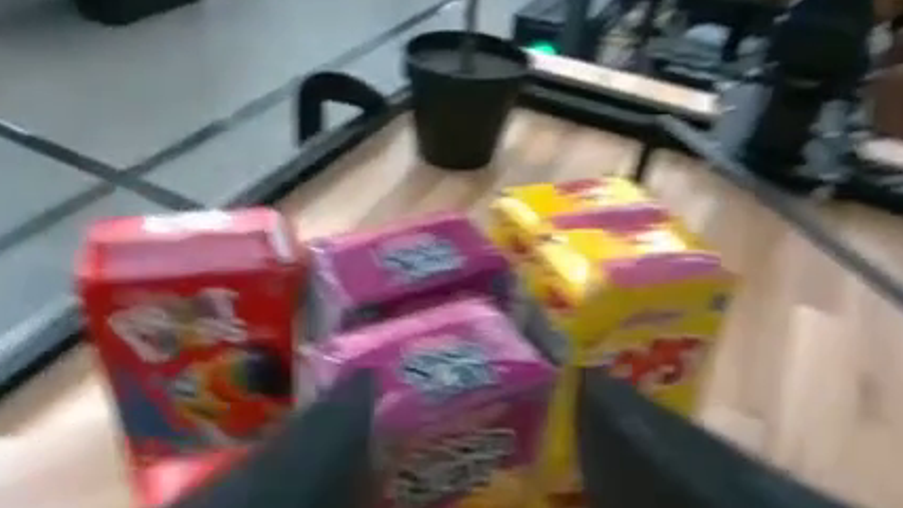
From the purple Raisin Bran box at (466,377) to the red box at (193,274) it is 4 inches.
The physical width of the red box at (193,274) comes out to 3 inches.
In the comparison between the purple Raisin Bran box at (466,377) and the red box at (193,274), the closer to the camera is the purple Raisin Bran box.
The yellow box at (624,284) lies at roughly 10 inches from the camera.
